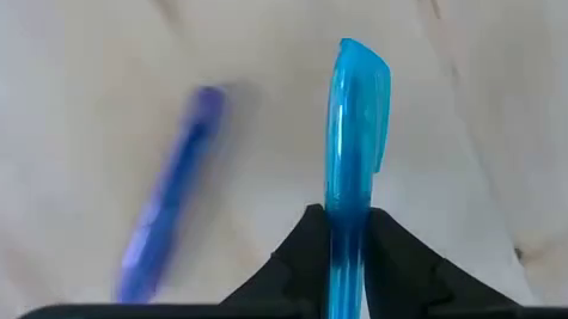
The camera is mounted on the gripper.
Need to know if the light blue marker at column 352, row 182 is further from the camera than the blue-violet marker at column 170, row 192. (Y/N) N
What distance is pixel column 254, row 233 from the camera at? 5.7 inches
From the camera, how far is pixel column 502, row 301? 2.3 inches
Pixel column 145, row 49 — depth? 5.1 inches
